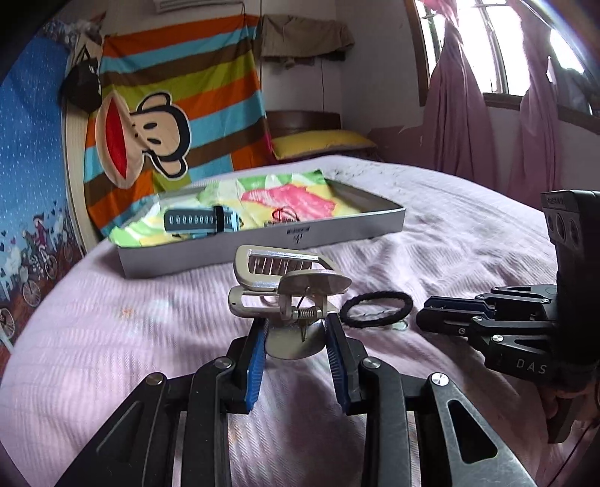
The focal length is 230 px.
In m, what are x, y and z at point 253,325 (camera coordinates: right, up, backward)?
(-0.021, -0.031, -0.106)

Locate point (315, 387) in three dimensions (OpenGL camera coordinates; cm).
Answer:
(0.9, -6.2, -10.1)

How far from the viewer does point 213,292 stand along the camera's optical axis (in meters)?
0.180

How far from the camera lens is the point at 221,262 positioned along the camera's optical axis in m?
0.213

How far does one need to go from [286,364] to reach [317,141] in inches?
54.15

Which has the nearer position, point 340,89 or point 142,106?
point 142,106

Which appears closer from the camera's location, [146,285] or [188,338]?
[188,338]

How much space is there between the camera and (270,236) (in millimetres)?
217

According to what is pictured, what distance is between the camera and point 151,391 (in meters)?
0.059

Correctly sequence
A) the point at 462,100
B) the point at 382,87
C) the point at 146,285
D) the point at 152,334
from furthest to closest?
1. the point at 382,87
2. the point at 462,100
3. the point at 146,285
4. the point at 152,334

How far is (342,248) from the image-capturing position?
0.819 feet

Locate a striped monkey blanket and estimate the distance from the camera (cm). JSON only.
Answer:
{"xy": [165, 112], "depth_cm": 111.7}

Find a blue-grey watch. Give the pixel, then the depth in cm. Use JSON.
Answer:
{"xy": [203, 221], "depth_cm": 17.3}

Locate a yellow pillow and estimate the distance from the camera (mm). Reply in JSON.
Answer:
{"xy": [323, 144], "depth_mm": 1231}

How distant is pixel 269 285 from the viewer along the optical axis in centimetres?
10.6

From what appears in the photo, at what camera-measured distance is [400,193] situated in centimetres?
39.5

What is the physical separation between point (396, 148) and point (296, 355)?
1524mm

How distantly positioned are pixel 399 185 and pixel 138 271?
18.65 inches

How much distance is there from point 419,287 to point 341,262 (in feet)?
0.277

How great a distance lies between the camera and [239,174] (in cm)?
55.6
